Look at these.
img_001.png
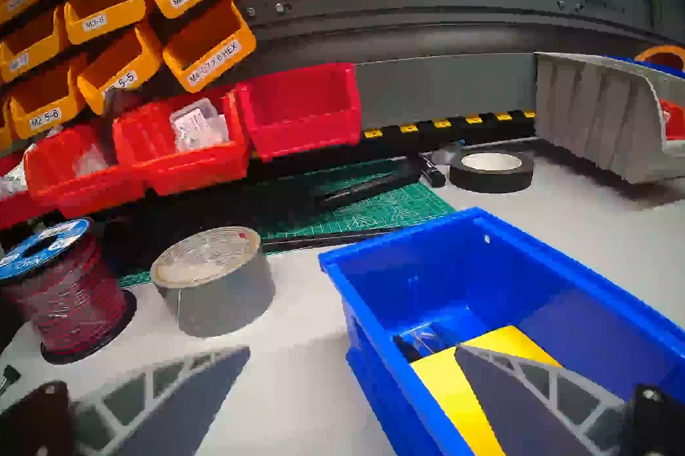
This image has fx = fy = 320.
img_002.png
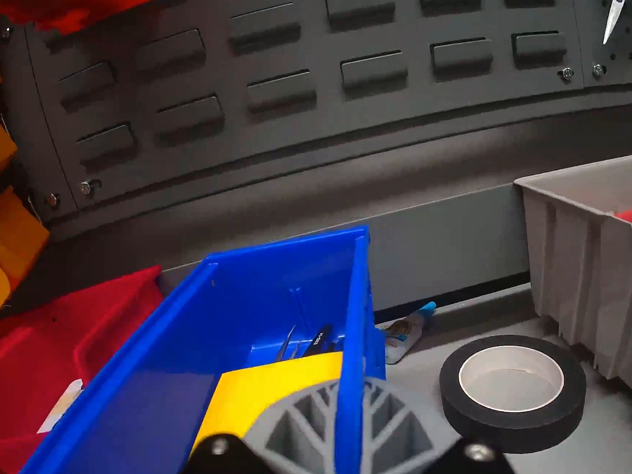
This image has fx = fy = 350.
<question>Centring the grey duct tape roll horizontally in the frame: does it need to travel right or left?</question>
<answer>left</answer>
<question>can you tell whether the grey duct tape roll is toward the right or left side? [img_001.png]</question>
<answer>left</answer>
